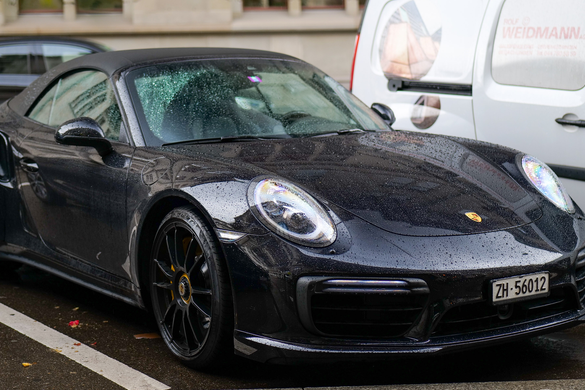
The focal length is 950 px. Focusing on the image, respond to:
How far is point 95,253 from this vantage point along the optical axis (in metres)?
4.35

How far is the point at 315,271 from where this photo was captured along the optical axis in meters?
3.36

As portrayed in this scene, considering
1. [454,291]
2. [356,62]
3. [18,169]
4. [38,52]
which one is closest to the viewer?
[454,291]

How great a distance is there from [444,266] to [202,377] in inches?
42.1

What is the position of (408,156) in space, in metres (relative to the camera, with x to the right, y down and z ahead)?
(0.51, -0.17, 4.14)

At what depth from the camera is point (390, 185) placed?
12.4ft

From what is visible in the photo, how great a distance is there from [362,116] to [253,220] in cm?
151

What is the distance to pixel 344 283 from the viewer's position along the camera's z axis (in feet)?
11.0

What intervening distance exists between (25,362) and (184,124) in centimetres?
124

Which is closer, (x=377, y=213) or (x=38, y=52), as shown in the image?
(x=377, y=213)

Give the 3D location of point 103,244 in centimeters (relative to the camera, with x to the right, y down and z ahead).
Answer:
(-85, 22, 428)

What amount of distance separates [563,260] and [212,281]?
134cm

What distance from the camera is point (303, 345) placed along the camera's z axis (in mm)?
3388

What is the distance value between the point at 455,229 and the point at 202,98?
1.50 meters

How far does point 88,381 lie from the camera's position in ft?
12.2

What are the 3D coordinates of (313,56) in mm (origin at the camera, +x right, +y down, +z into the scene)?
(327, -2166, 14688)

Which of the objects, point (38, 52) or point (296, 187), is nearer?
point (296, 187)

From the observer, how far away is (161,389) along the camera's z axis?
3609 mm

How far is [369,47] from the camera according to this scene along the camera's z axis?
6.36 meters

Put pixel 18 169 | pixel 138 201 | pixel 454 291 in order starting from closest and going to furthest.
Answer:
pixel 454 291, pixel 138 201, pixel 18 169

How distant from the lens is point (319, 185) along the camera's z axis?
12.1ft

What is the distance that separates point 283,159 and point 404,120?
2.31 m

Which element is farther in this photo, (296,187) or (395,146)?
(395,146)
